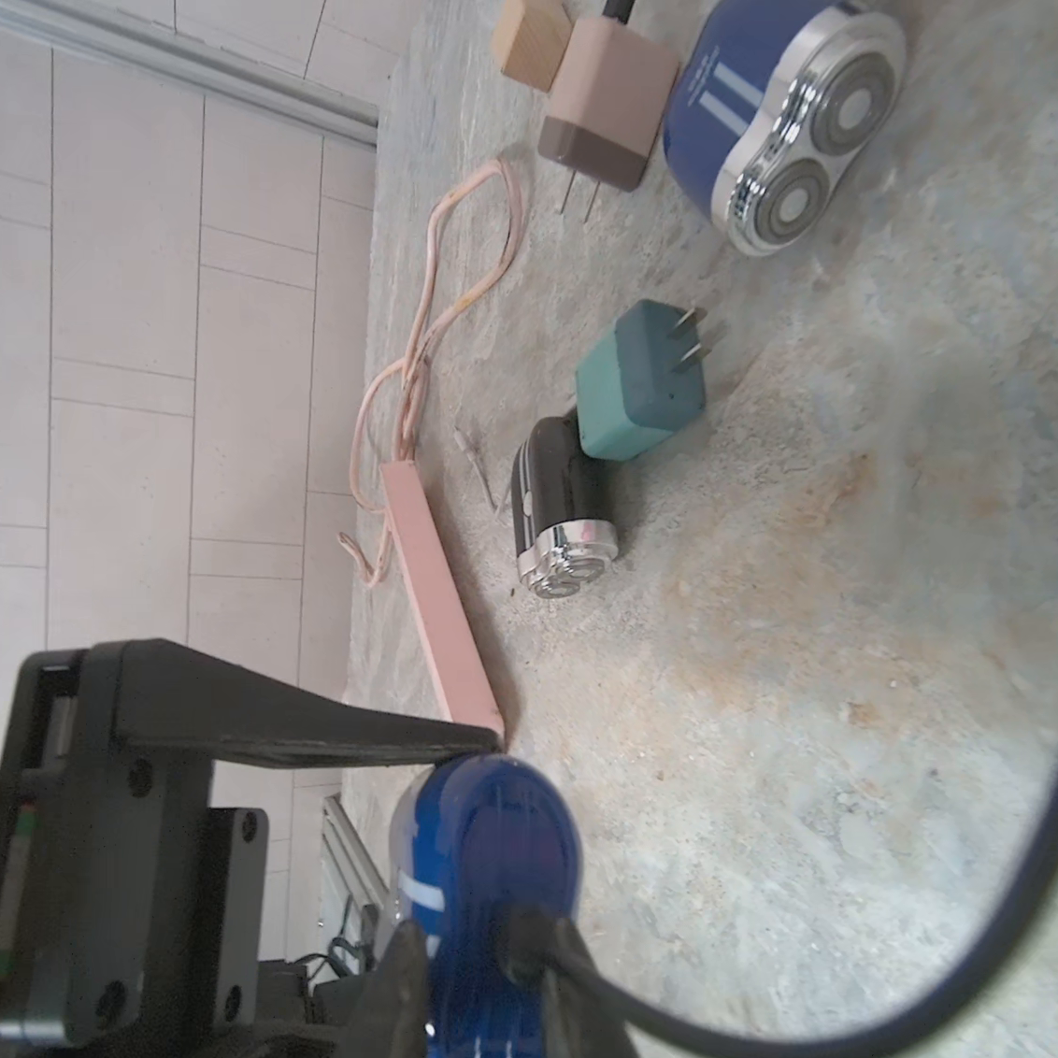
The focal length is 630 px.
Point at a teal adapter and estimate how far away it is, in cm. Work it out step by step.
Position in the image: (644, 362)
Edges: (575, 383), (702, 375)
Size in pixels = √((702 - 575)² + (383 - 375)²) = 127 px
Actual size ≈ 5.0 cm
Depth = focal length × actual size / size in pixels = 630 × 5.0 / 127 = 24.8 cm
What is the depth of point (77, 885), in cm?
11.8
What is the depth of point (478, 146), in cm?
42.1
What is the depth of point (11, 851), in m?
0.121
